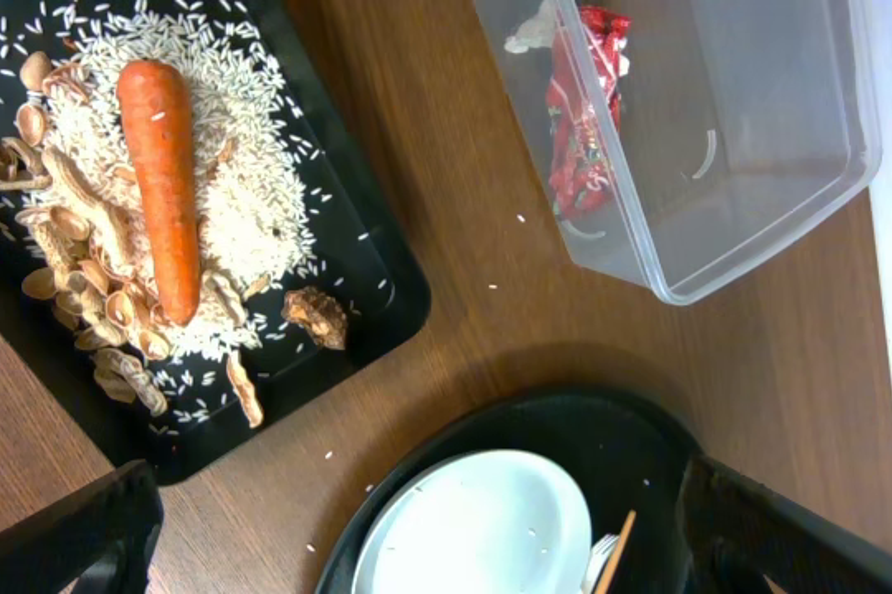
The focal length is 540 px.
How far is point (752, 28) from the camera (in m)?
0.351
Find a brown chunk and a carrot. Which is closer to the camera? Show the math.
Brown chunk: pixel (314, 312), depth: about 30.7 cm
Carrot: pixel (152, 88), depth: about 24.9 cm
Depths: 24.9 < 30.7
Closer: carrot
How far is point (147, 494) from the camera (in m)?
0.092
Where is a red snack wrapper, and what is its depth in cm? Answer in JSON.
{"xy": [578, 180], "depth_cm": 31.5}
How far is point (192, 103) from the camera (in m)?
0.276
